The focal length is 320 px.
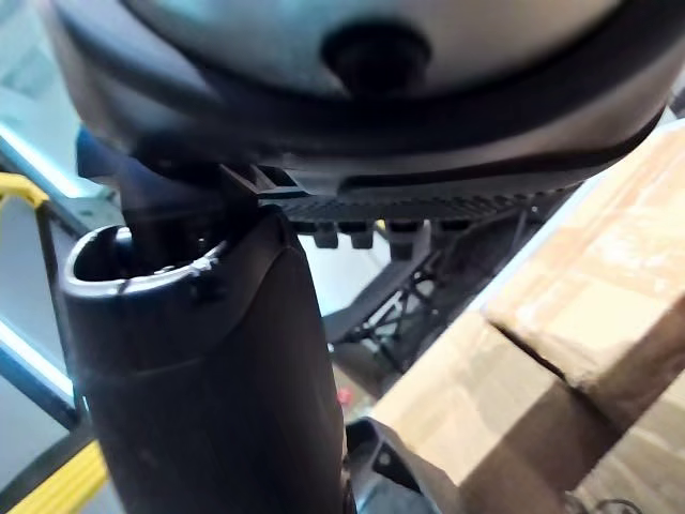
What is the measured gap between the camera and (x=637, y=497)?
111 mm

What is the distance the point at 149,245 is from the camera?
0.06m

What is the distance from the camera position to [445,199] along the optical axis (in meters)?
0.07

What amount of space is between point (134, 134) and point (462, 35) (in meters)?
0.05

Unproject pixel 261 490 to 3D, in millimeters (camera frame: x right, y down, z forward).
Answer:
(-17, 45, 64)

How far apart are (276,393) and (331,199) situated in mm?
43

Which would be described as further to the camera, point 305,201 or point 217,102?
point 305,201

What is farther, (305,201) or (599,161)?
(305,201)

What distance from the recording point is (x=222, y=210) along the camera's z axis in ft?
0.19

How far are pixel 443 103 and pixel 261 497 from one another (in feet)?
0.26

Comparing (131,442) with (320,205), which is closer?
(131,442)

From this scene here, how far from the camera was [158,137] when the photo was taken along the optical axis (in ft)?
0.17

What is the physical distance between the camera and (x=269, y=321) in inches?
2.38

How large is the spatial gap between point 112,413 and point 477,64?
0.08 metres

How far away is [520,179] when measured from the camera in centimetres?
6.1

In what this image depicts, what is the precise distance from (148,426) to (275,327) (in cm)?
2.7

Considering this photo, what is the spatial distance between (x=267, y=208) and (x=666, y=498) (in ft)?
0.52

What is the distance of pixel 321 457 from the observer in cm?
7.5

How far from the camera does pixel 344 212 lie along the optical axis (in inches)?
3.29

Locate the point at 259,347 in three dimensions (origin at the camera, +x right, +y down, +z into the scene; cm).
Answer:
(-1.6, 1.6, 5.8)

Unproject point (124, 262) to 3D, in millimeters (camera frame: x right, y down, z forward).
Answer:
(-42, 0, 60)
